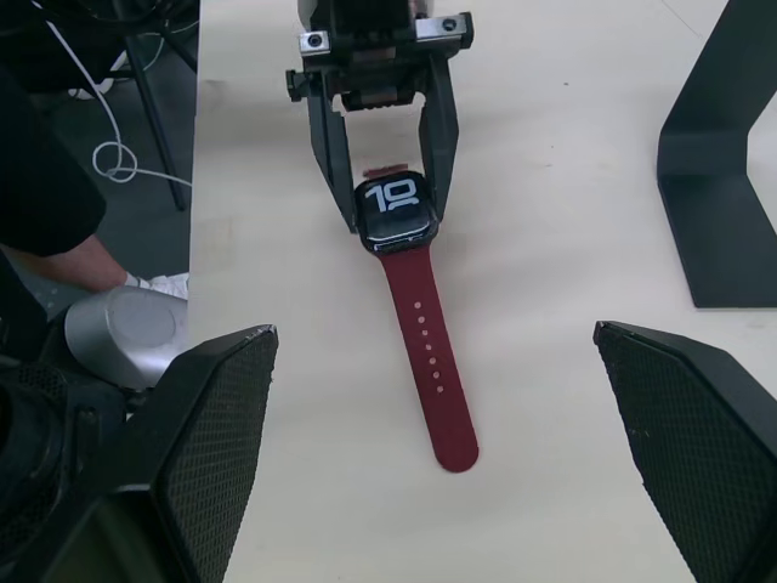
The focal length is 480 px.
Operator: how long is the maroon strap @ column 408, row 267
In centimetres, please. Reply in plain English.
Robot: My estimate is 9.6 centimeters.
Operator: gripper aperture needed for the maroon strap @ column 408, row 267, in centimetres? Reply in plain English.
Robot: My estimate is 1.8 centimeters.
